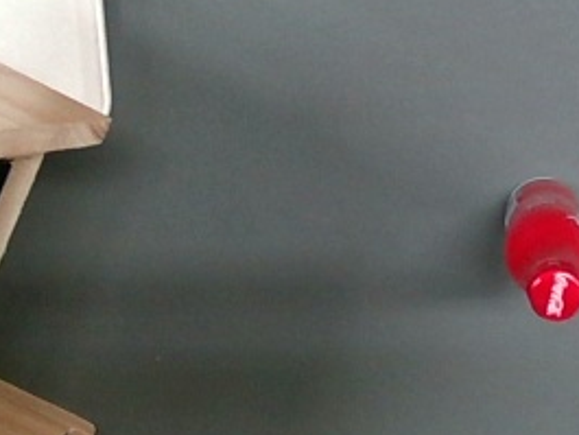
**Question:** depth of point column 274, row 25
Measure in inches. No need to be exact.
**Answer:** Approximately 23 in.

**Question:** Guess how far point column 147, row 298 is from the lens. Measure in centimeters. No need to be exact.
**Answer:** Approximately 66 cm.

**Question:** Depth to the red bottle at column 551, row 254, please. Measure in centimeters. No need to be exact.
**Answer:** The depth is 42 cm.

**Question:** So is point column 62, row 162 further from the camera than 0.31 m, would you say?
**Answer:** yes

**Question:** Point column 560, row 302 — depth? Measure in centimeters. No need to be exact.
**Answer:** That's 39 cm.

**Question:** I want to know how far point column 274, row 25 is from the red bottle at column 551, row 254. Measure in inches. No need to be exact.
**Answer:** 11 in or so.

